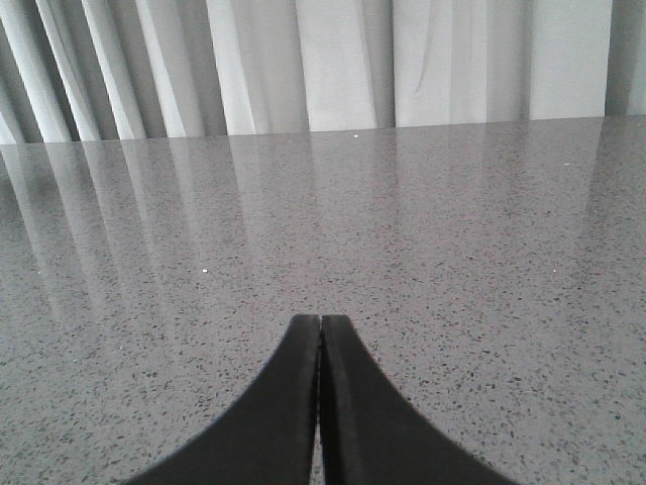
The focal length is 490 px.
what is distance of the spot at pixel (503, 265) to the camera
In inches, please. 14.2 in
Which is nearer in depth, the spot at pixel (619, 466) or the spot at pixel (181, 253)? The spot at pixel (619, 466)
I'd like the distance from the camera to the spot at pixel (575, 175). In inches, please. 19.4 in
